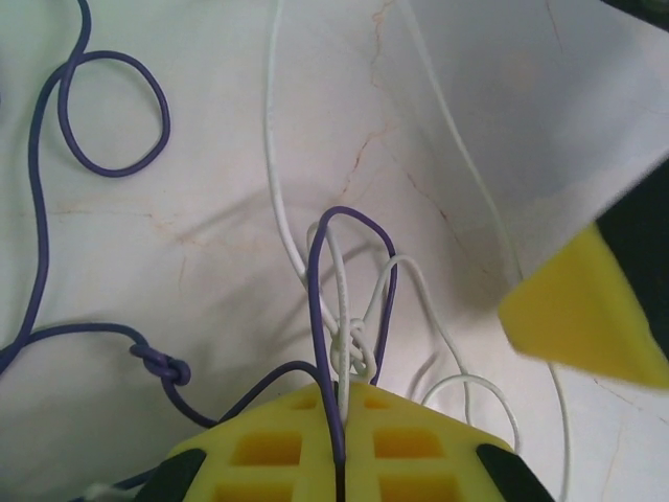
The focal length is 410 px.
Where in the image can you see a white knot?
(354,350)

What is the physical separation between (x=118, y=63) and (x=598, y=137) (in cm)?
19.4

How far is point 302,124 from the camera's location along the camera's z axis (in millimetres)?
122

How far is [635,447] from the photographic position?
14.6 centimetres

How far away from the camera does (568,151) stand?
0.569ft

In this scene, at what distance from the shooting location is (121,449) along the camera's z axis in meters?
0.085

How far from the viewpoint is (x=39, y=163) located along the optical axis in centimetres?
9.1

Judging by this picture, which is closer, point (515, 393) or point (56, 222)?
point (56, 222)

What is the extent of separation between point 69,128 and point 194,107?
0.030 m

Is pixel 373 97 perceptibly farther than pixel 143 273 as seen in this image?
Yes

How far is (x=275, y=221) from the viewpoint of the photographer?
4.38 inches

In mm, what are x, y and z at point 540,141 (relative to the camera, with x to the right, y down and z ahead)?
(84, -45, 167)

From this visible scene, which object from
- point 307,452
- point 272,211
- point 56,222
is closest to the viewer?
point 307,452

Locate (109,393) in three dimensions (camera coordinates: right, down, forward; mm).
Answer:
(-48, 30, 86)

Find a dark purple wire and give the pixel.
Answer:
(317, 303)

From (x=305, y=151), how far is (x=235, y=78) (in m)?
0.028

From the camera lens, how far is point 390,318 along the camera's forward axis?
11.8 cm

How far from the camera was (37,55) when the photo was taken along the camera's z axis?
0.096 meters

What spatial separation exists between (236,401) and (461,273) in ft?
0.259
